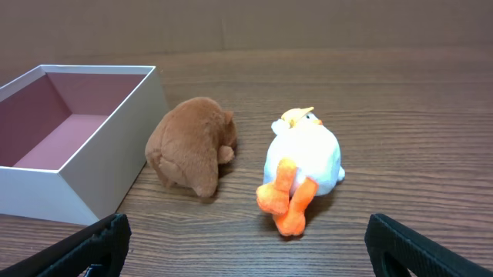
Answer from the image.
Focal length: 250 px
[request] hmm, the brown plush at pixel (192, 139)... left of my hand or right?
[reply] left
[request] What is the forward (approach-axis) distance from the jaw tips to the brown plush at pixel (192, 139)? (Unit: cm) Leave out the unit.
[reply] 15.7
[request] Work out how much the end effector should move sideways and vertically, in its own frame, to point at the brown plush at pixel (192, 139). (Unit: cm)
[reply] left by 5.3 and down by 3.6
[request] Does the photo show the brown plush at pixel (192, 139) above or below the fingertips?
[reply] above
